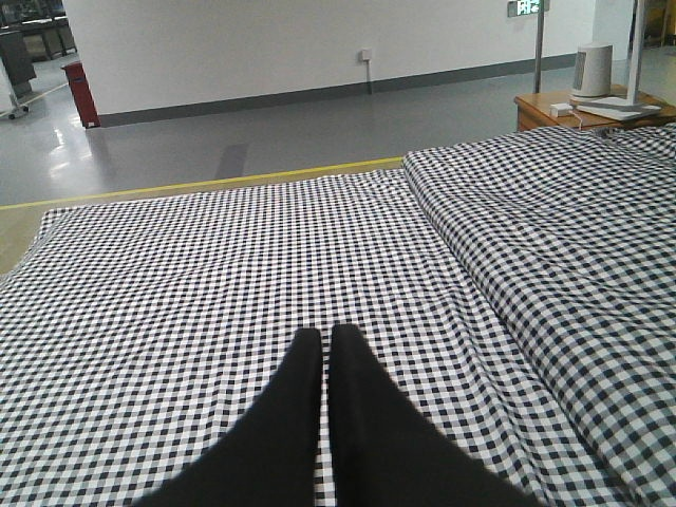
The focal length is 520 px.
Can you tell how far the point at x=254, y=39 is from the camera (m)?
The distance from the camera to the point at x=254, y=39 is 4.33 m.

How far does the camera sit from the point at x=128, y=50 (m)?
The estimated depth of the point at x=128, y=50 from the camera is 4.31 m.

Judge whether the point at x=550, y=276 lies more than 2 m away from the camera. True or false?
False

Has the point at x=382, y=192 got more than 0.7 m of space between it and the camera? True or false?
True

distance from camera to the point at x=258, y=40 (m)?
The camera's distance to the point at x=258, y=40 comes out to 4.34 m.

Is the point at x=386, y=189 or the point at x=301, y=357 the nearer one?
Of the point at x=386, y=189 and the point at x=301, y=357, the shallower in depth is the point at x=301, y=357.

